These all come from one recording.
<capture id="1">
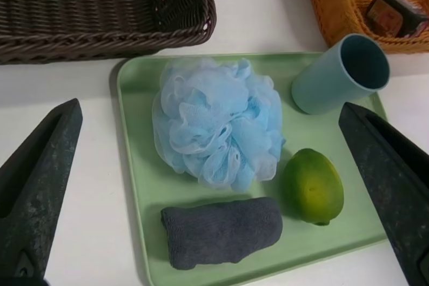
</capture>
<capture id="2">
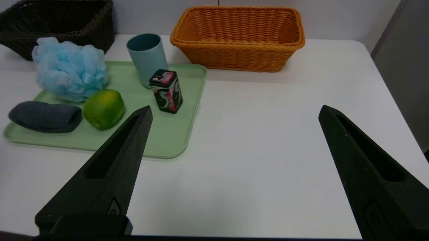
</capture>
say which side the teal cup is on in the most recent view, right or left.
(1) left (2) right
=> (1)
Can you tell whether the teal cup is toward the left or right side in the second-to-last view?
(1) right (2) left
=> (1)
